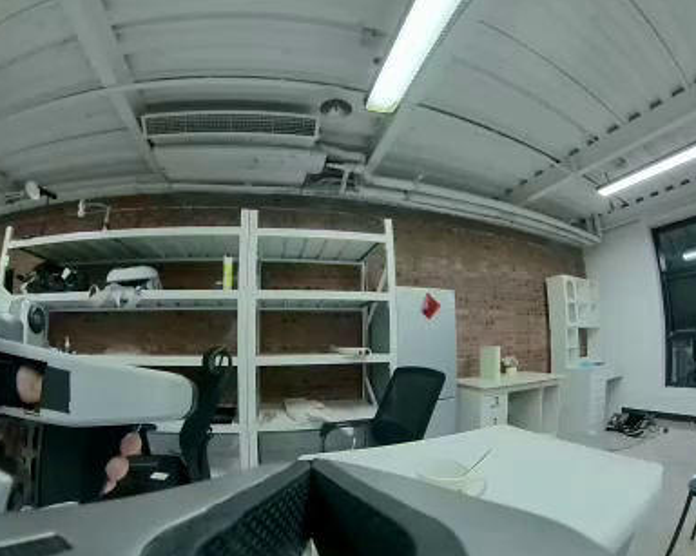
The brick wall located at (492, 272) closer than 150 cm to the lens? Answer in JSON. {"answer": false}
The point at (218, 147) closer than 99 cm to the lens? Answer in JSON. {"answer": false}
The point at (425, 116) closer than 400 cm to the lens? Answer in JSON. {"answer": true}
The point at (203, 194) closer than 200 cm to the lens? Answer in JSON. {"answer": false}
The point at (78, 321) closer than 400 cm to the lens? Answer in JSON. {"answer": true}
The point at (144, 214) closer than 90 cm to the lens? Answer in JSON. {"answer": false}
